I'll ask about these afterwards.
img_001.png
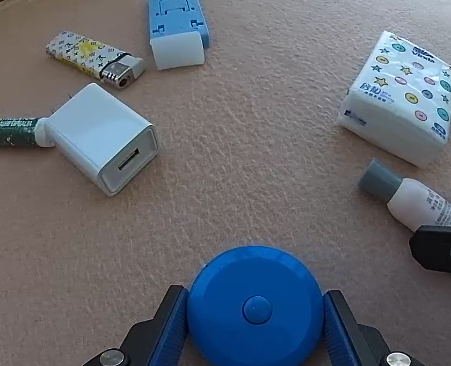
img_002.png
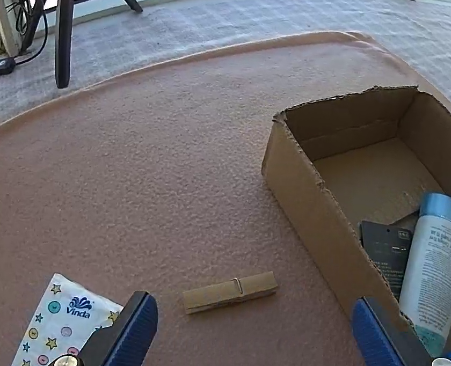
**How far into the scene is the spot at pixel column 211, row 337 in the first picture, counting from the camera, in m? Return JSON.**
{"answer_m": 0.104}

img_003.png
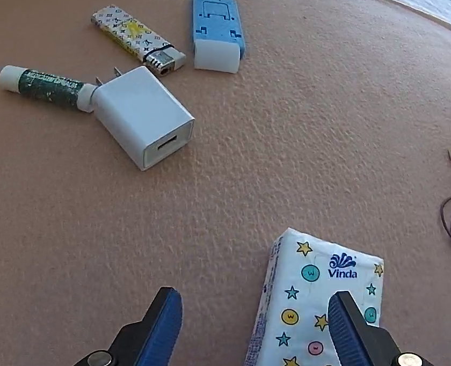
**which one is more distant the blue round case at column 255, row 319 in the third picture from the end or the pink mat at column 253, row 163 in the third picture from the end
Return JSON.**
{"answer": "pink mat"}

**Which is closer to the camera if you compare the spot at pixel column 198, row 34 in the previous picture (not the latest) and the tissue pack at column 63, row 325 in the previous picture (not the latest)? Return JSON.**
{"answer": "tissue pack at column 63, row 325 in the previous picture (not the latest)"}

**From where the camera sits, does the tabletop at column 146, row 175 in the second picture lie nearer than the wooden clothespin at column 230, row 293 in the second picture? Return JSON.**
{"answer": false}

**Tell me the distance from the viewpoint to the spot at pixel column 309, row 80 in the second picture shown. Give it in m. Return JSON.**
{"answer_m": 0.352}

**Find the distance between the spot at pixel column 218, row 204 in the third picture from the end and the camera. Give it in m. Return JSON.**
{"answer_m": 0.144}

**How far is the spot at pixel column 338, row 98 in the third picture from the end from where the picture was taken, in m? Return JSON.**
{"answer_m": 0.175}

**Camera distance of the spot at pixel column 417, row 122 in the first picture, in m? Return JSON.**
{"answer_m": 0.133}

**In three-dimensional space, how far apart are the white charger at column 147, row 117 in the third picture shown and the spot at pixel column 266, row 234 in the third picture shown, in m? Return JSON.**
{"answer_m": 0.084}

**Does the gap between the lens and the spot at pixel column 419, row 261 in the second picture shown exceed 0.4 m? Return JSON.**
{"answer": false}

